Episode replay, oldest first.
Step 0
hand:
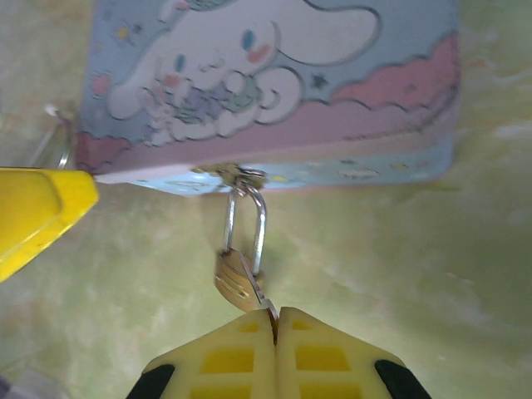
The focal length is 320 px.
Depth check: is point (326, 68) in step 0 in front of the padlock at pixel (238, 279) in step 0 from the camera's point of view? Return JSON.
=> {"value": true}
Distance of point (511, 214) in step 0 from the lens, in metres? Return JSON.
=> {"value_m": 0.132}
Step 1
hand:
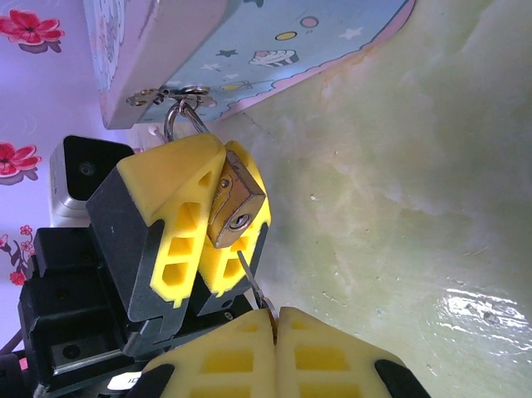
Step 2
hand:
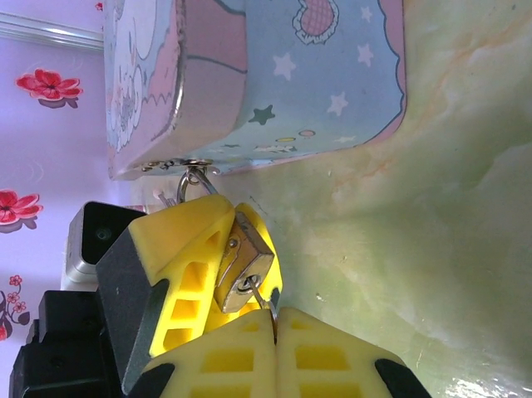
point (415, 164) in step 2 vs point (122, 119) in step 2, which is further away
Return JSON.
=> {"value": "point (122, 119) in step 2"}
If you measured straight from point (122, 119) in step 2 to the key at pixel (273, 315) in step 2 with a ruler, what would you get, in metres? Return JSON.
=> {"value_m": 0.108}
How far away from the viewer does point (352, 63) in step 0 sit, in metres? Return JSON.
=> {"value_m": 0.097}
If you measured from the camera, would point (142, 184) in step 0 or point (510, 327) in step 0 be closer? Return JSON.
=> {"value": "point (510, 327) in step 0"}
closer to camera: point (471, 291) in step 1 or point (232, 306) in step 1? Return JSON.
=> {"value": "point (471, 291) in step 1"}
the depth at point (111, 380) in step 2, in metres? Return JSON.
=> {"value_m": 0.123}
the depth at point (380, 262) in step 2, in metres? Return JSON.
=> {"value_m": 0.116}
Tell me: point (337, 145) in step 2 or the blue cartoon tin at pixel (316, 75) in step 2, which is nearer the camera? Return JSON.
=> {"value": "blue cartoon tin at pixel (316, 75) in step 2"}
